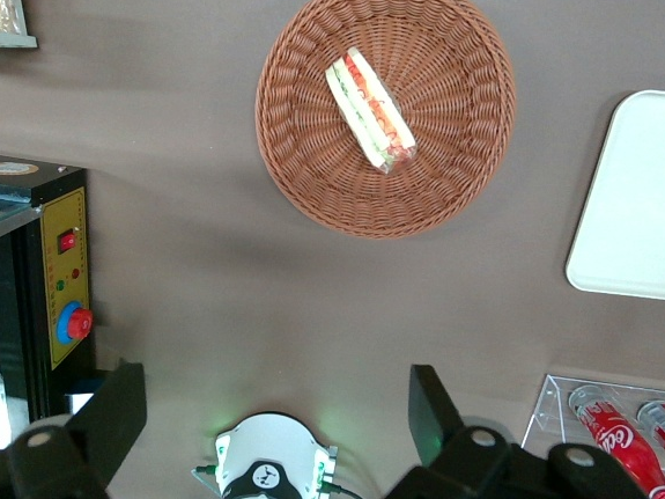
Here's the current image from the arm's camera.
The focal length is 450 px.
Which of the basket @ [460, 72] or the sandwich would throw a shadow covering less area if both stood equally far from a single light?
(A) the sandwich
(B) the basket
A
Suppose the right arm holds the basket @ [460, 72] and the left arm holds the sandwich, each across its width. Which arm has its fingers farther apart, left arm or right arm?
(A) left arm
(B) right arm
B
